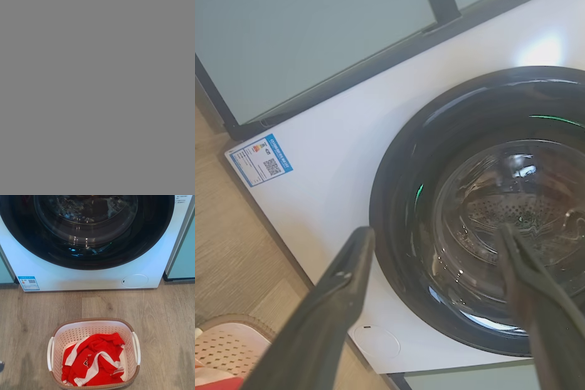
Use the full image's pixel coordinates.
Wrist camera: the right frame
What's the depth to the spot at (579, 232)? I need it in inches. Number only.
17.2
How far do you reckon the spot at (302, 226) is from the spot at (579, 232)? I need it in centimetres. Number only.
47.9
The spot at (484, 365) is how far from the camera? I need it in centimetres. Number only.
63.1
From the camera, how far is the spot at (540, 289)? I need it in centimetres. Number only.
7.1
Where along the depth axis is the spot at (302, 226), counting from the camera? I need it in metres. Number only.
0.597
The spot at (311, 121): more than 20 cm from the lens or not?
yes
